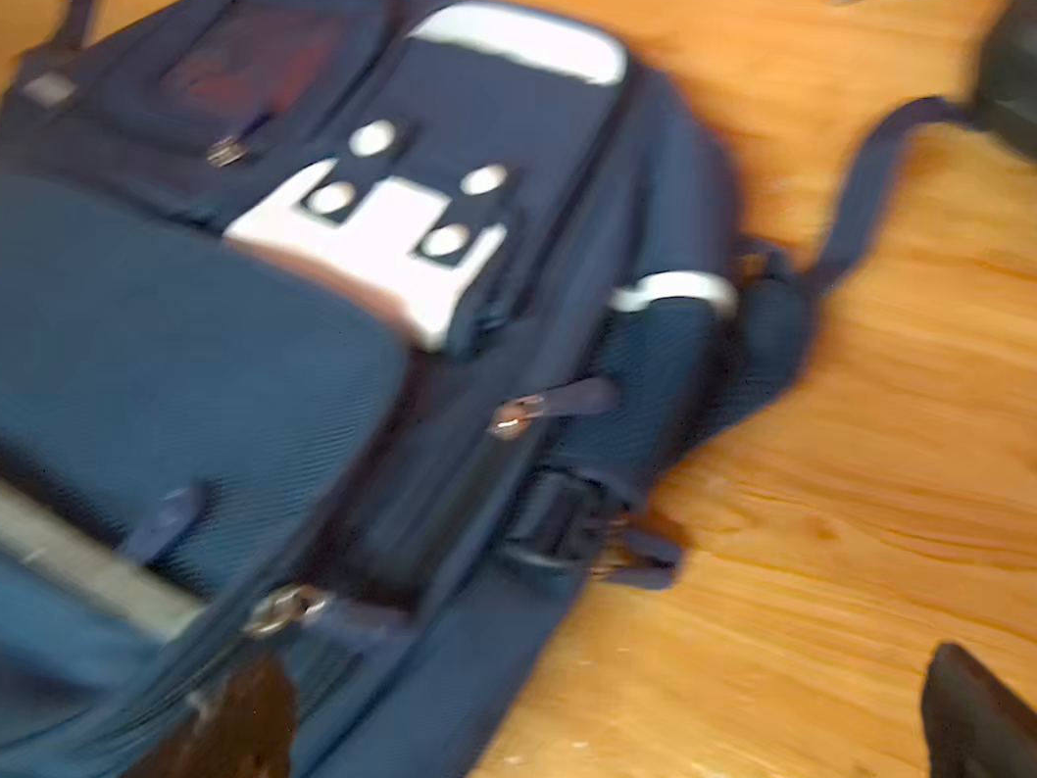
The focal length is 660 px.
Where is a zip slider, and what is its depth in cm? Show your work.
Position in the image: (580, 399)
Endpoints: (488, 427), (615, 388)
Size in pixels = √((615 - 488)² + (427 - 388)²) = 133 px
Physical size ≈ 5.0 cm
Distance from the camera = focal length × physical size / size in pixels = 660 × 5.0 / 133 = 24.8 cm
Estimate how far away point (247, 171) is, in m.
0.304
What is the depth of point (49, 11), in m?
0.495
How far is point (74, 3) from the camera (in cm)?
48.9
